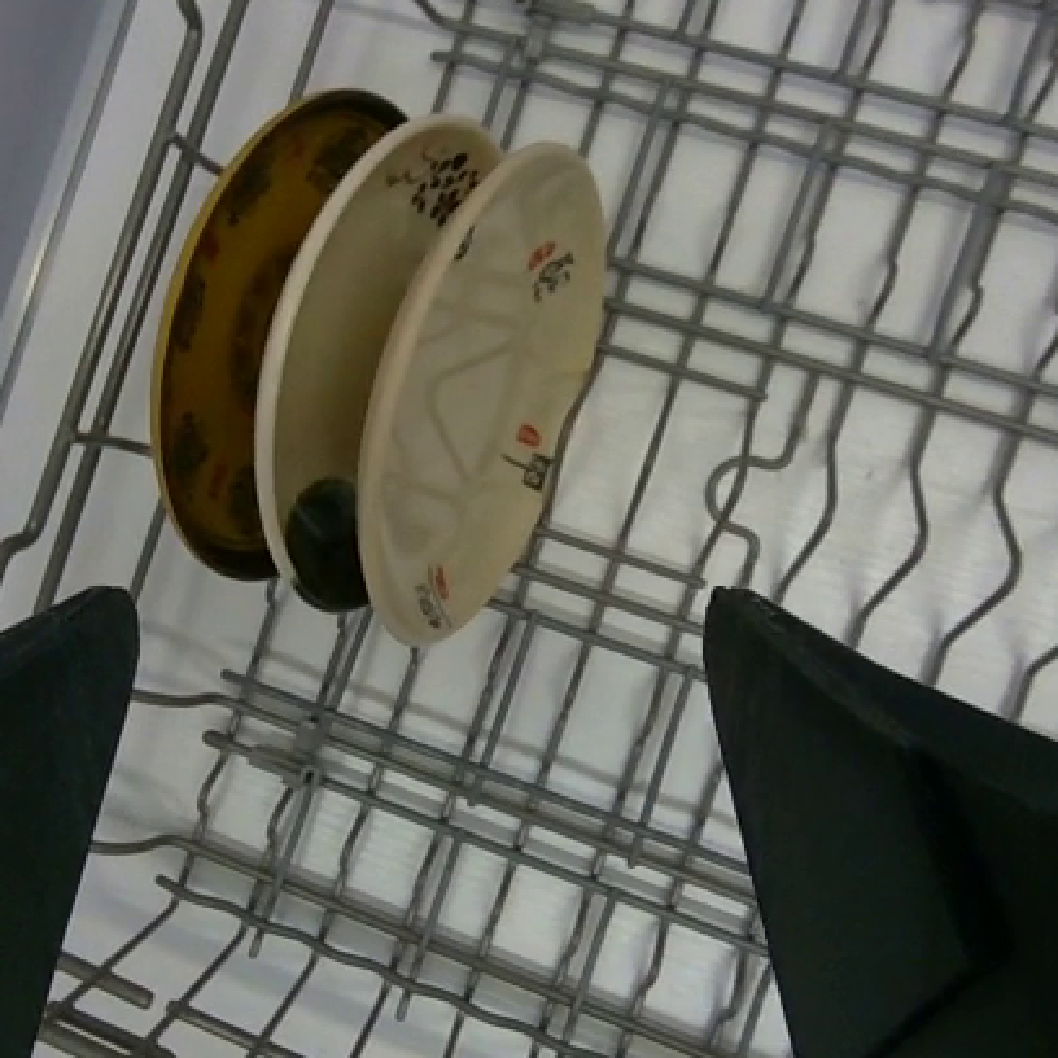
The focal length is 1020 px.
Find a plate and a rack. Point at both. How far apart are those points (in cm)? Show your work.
Plate: pixel (486, 364), depth: about 31.6 cm
Rack: pixel (929, 138), depth: about 34.6 cm
Offset across the image: about 17.4 cm
Depth offset = 34.6 - 31.6 = 3.0 cm
Distance = sqrt(offset across the image^2 + depth offset^2) = sqrt(17.4^2 + 3.0^2) = 17.7 cm
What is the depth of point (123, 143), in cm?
40.0
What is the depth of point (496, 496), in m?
0.343
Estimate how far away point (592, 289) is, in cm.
34.8
